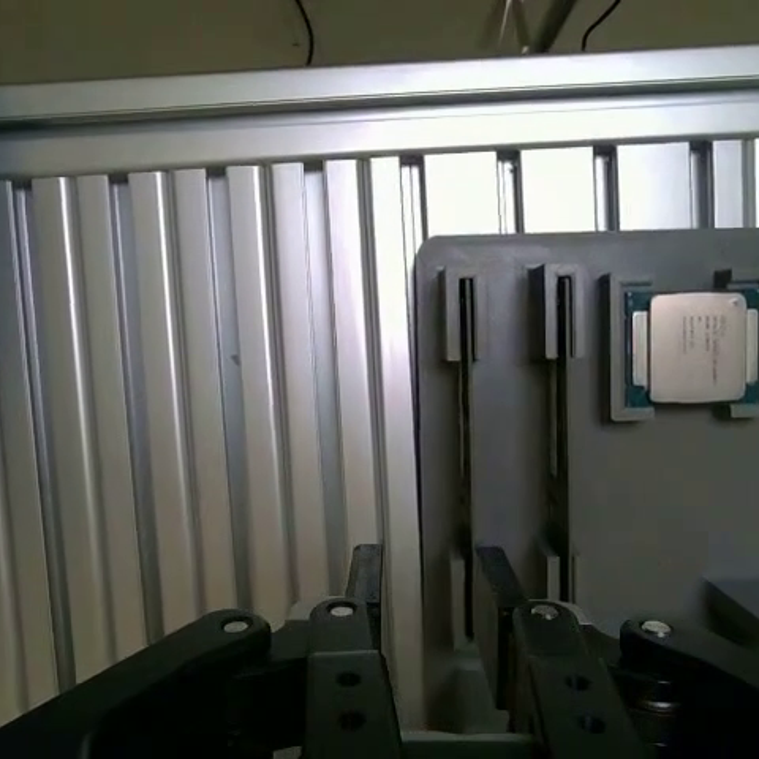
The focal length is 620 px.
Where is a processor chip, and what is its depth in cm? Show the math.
Pixel: (698, 328)
Edge pixels: (698, 293), (698, 402)
Apparent span = 402 − 293 = 109 px
Real span ≈ 4.2 cm
Distance = focal length × real span ÷ apparent span = 620 × 4.2 ÷ 109 = 23.9 cm
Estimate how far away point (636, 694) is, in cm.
9.5
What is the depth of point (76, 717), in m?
0.077
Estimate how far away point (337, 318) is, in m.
0.258
